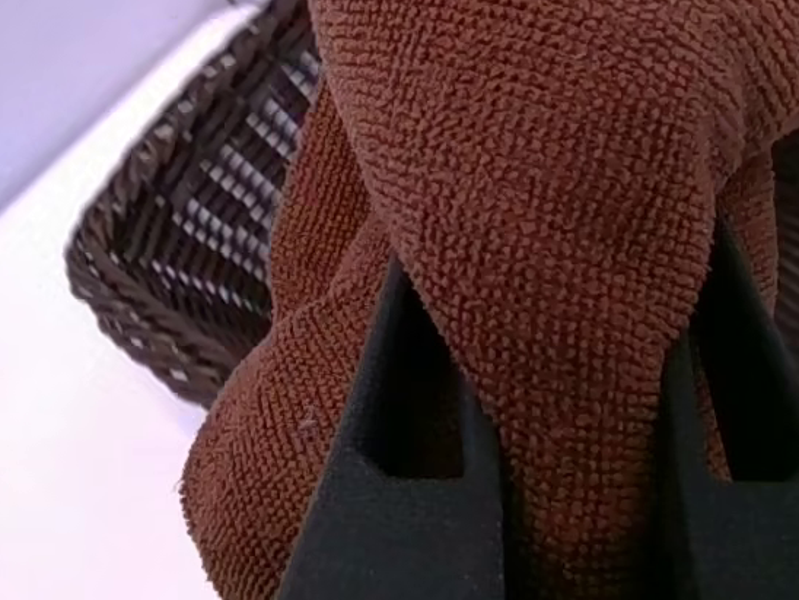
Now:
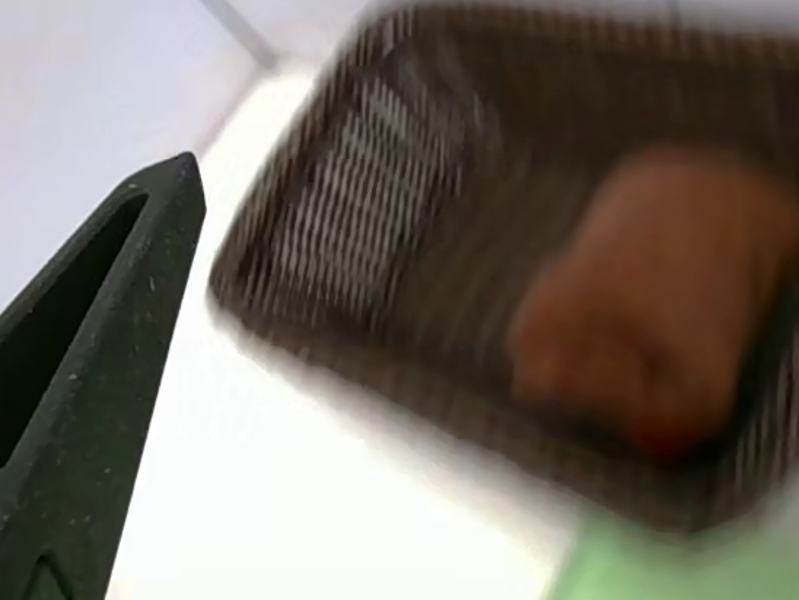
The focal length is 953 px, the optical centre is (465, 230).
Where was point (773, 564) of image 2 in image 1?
out of view
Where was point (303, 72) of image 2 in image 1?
hidden
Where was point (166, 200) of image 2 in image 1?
on the gripper
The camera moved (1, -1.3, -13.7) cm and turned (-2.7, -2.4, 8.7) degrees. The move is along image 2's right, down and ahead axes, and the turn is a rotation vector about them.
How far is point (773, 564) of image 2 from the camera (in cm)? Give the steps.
Match in image 1: out of view, so can't triangulate
Depth ≈ 36.8 cm
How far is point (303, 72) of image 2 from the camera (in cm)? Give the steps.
Match in image 1: hidden, so can't triangulate
Depth ≈ 70.8 cm
